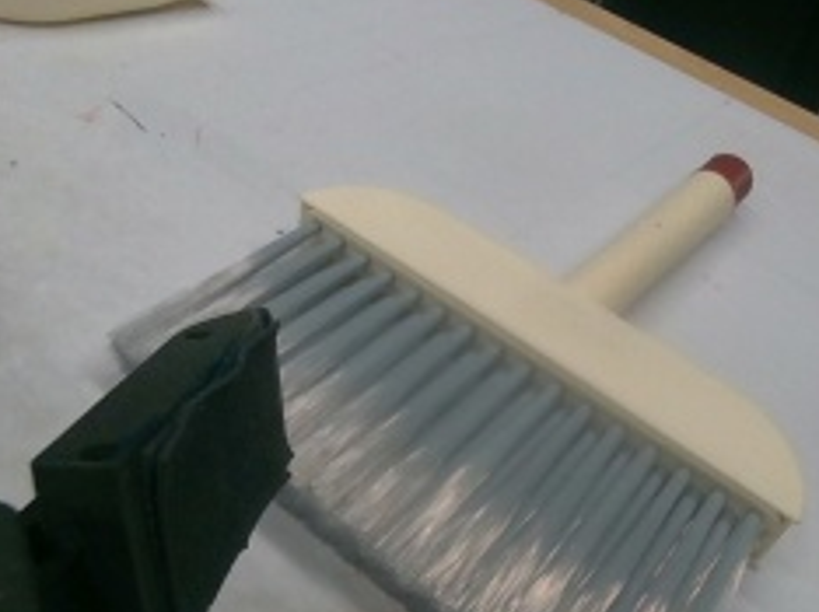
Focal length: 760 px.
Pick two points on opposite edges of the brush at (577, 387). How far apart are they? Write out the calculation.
Physical size ≈ 15.4 cm
Endpoints: (340, 190), (768, 546)
Apparent size = sqrt((768 - 340)^2 + (546 - 190)^2) = 557 px
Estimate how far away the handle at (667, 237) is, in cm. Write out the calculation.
Physical size ≈ 2.0 cm
Endpoints: (647, 213), (683, 255)
Apparent size = sqrt((683 - 647)^2 + (255 - 213)^2) = 55 px
Depth = focal length * physical size / apparent size = 760 * 2.0 / 55 = 27.6 cm
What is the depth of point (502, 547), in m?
0.17
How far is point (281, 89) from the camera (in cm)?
31.3
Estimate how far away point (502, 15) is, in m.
0.44
